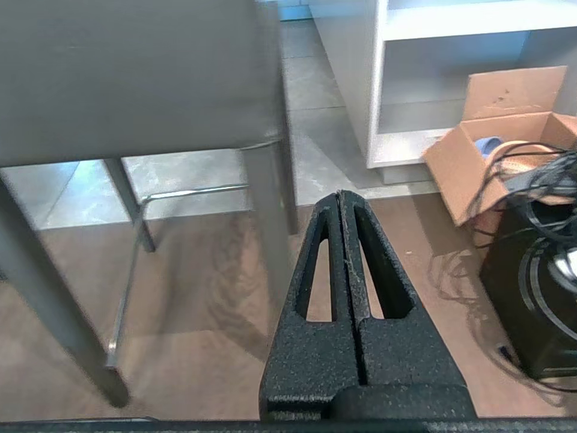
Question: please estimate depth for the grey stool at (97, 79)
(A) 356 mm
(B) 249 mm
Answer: (A)

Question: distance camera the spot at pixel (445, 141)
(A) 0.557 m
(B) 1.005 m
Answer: (B)

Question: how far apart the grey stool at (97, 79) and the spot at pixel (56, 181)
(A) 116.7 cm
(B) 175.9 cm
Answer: (A)

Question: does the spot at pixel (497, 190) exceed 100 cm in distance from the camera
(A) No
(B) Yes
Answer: (A)

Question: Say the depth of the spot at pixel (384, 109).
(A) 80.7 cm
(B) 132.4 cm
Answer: (B)

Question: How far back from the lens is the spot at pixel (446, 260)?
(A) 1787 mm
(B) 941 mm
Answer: (B)

